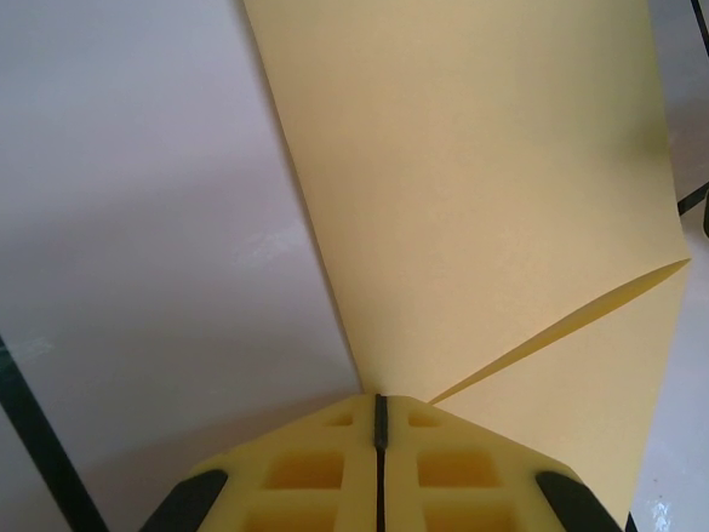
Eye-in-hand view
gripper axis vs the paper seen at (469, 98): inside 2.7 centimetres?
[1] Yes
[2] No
[2]
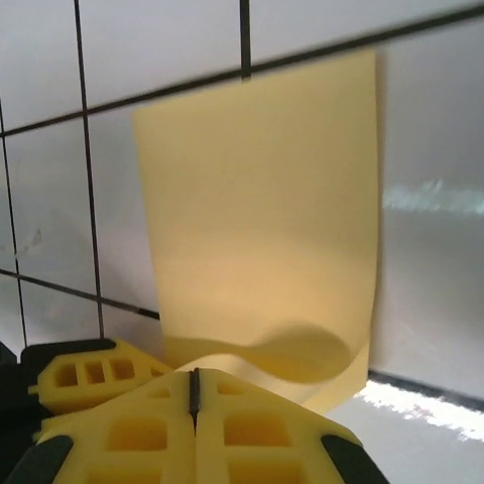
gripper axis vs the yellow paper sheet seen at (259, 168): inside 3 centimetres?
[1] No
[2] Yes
[1]
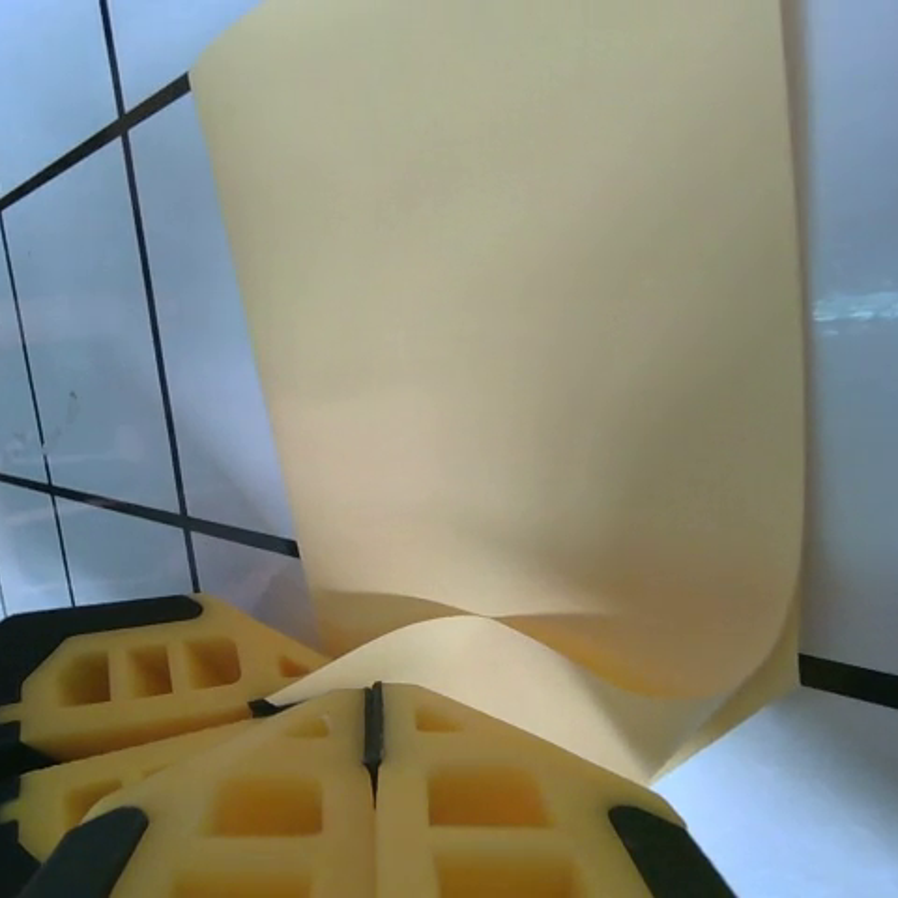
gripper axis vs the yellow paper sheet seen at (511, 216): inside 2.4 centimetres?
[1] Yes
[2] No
[2]
